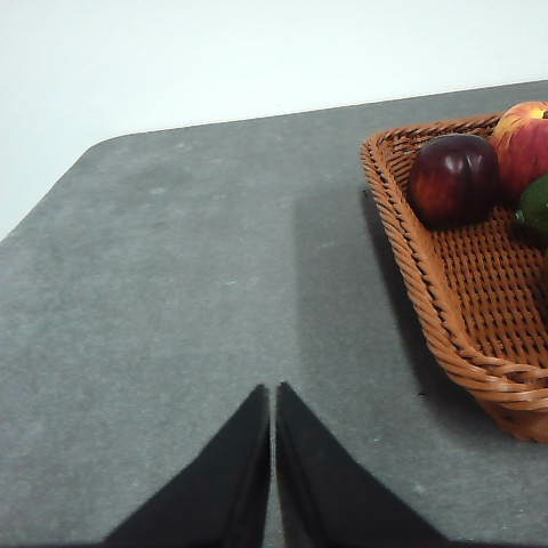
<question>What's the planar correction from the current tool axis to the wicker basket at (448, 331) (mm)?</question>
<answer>Right by 71 millimetres, down by 26 millimetres</answer>
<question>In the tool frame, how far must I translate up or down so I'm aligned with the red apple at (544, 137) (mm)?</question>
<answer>Up by 36 millimetres</answer>
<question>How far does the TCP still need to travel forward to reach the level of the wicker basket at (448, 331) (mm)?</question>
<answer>Approximately 88 millimetres</answer>
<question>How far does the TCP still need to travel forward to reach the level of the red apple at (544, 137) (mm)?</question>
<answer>Approximately 247 millimetres</answer>
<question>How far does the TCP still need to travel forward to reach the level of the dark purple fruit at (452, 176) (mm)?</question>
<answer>Approximately 240 millimetres</answer>
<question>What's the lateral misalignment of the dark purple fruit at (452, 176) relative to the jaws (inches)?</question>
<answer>Right by 4.6 inches</answer>
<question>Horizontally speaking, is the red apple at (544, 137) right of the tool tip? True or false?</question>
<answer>True</answer>
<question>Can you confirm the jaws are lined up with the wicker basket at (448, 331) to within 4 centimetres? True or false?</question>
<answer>False</answer>
